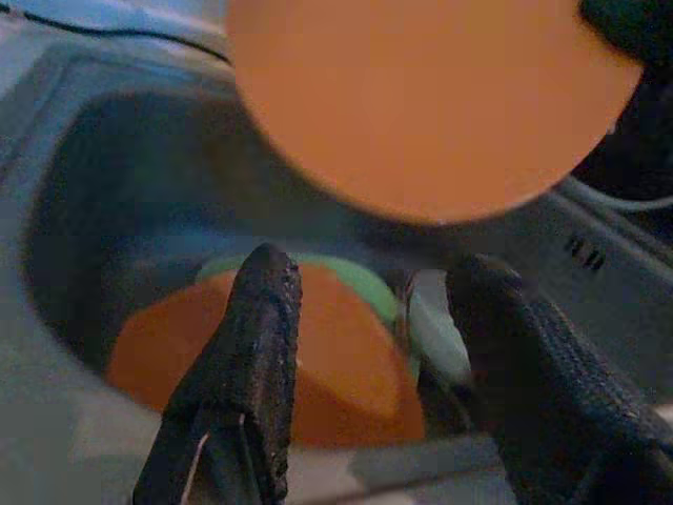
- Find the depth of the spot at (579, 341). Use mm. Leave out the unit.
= 67
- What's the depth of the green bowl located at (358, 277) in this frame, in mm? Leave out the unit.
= 510
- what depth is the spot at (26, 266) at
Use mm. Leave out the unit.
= 162
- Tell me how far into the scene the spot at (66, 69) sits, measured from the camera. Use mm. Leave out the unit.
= 312
